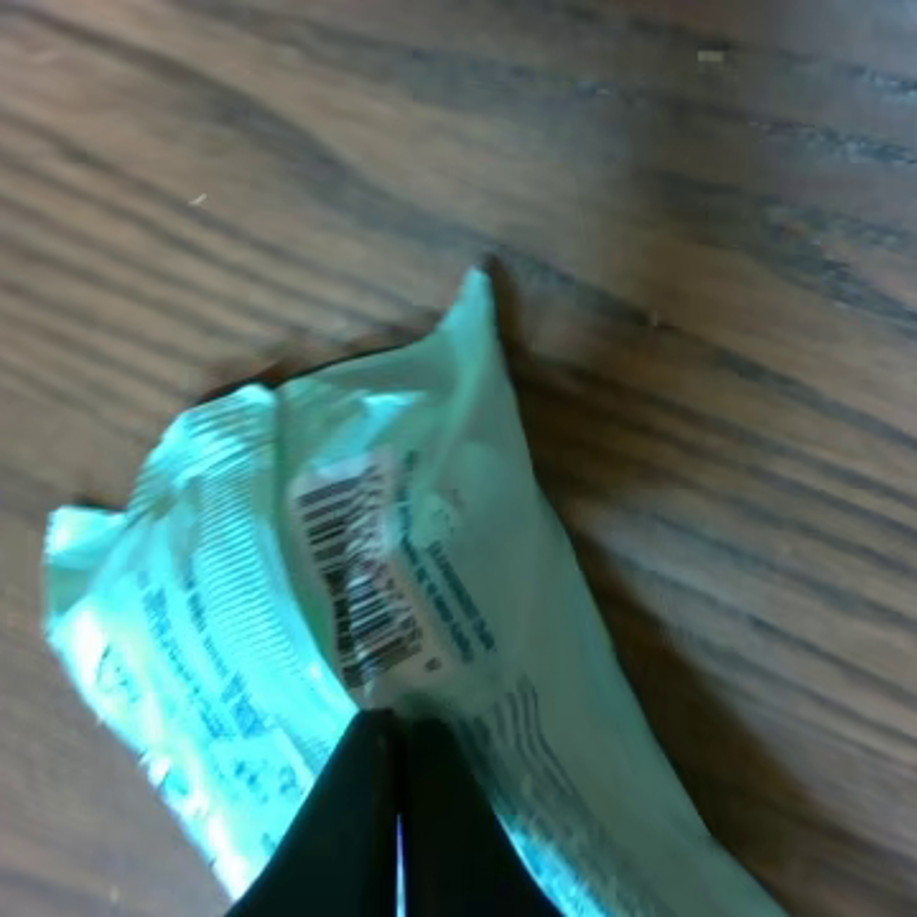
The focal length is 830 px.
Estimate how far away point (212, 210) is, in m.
0.105
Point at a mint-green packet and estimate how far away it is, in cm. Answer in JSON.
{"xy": [329, 571], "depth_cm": 9.2}
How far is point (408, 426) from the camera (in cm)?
9.5
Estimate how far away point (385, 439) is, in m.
0.095
